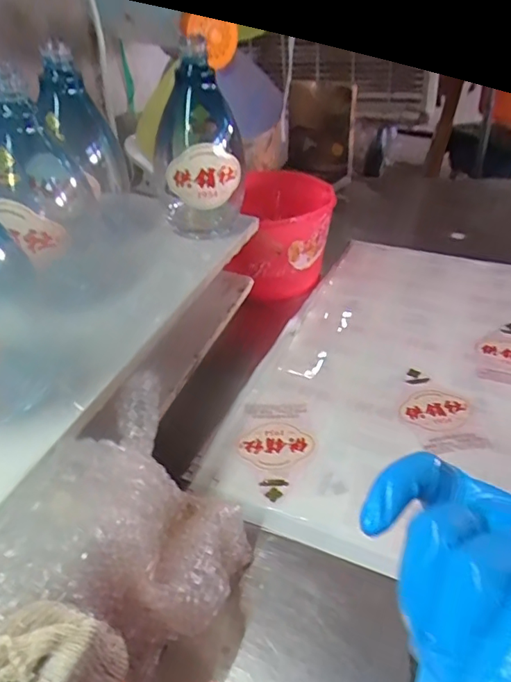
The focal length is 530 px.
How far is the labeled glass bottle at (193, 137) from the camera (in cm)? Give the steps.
Endpoints: (199, 37), (198, 238)
True size ≈ 16.0 cm
Apparent size = sqrt((199 - 198)^2 + (238 - 37)^2) = 201 px
Depth = focal length * true size / apparent size = 530 * 16.0 / 201 = 42.2 cm
